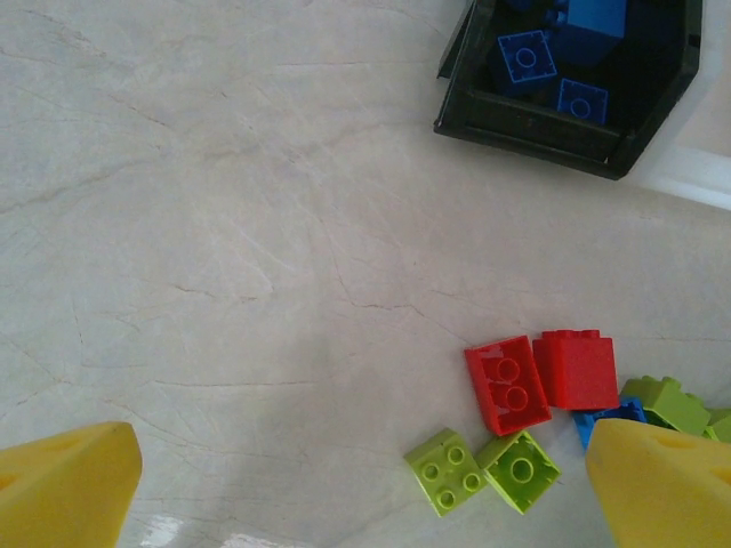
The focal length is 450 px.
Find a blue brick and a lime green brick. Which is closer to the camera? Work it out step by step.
Blue brick: pixel (521, 65), depth ≈ 27.6 cm
Lime green brick: pixel (442, 462), depth ≈ 23.8 cm
Compare the depths: 23.8 < 27.6
Closer: lime green brick
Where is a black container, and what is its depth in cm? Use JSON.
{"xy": [651, 69], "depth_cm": 25.1}
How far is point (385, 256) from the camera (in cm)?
27.4
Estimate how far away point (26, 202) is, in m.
0.254
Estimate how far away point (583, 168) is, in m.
0.268
